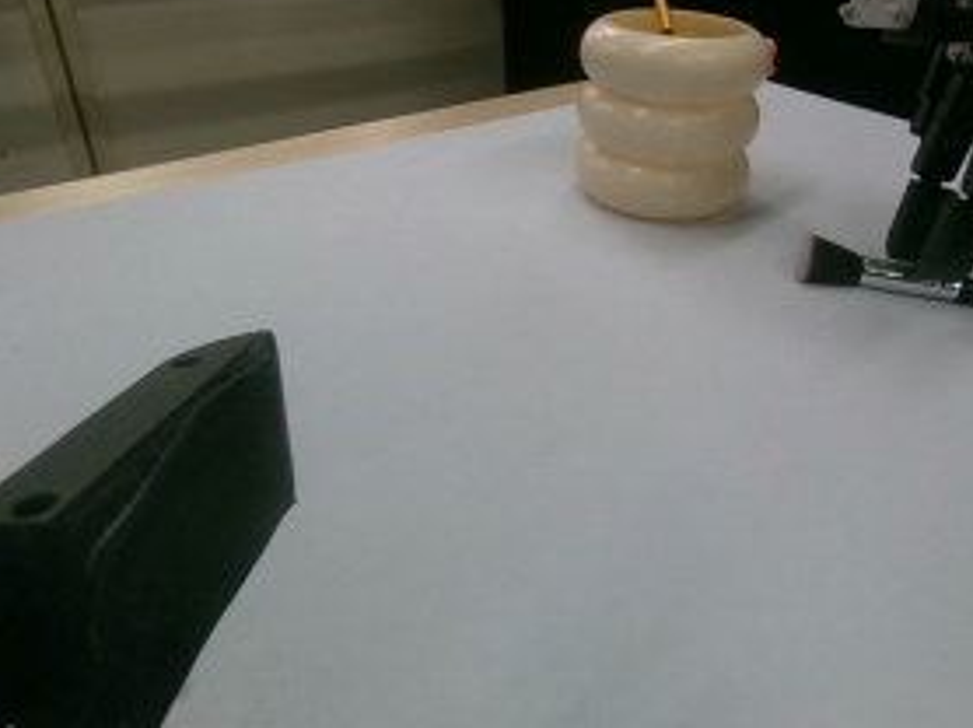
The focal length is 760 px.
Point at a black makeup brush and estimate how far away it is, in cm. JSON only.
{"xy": [834, 264], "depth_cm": 36.9}
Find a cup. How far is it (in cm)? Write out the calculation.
Pixel: (670, 113)
Edges: (578, 110), (757, 119)
Size in pixels = √((757 − 578)² + (119 − 110)²) = 179 px
Real size ≈ 9.7 cm
Depth = focal length × real size ÷ size in pixels = 760 × 9.7 ÷ 179 = 41.2 cm
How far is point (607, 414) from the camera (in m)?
0.277
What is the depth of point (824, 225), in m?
0.436
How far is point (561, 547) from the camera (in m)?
0.223
